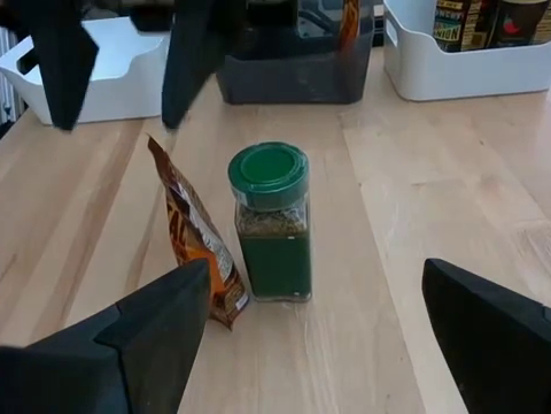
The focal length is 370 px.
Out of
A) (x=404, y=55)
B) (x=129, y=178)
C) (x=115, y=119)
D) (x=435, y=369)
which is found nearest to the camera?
(x=435, y=369)

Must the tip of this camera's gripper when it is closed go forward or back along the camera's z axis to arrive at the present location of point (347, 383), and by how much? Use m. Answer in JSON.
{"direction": "forward", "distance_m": 0.111}

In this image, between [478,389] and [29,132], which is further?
[29,132]

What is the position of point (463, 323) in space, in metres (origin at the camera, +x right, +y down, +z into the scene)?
(0.044, 0.027, 0.086)

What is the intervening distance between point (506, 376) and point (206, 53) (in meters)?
0.186

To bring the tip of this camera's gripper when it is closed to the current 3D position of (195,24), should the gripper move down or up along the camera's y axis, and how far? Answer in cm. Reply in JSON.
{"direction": "up", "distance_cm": 10.8}

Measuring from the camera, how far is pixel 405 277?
0.267 metres

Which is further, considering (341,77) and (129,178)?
(341,77)

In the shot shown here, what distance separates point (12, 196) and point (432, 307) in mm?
424

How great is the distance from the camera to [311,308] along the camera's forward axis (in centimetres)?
25.8

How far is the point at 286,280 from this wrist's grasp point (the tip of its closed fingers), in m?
0.138

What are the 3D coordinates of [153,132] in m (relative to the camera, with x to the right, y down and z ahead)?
(-0.145, -0.088, 0.444)

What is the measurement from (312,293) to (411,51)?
0.964ft

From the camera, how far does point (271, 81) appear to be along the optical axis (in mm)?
437

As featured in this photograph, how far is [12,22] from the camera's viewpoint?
229mm

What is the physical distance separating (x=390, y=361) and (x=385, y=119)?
0.277 meters

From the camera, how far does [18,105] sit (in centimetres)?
50.5

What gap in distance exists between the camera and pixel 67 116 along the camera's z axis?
0.611ft

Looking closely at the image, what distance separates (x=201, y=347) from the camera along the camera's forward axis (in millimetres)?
245

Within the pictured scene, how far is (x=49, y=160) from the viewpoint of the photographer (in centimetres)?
42.4

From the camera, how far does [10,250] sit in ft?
1.075

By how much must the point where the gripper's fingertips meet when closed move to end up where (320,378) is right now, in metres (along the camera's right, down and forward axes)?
(0.015, 0.084, 0.114)

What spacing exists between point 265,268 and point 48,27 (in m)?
0.174

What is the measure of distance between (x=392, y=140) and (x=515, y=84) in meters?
0.171

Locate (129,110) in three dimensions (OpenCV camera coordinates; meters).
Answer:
(-0.180, -0.118, 0.461)

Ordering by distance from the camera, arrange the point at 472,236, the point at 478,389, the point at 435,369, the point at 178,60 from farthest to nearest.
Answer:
the point at 472,236, the point at 435,369, the point at 178,60, the point at 478,389

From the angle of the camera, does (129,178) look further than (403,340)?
Yes
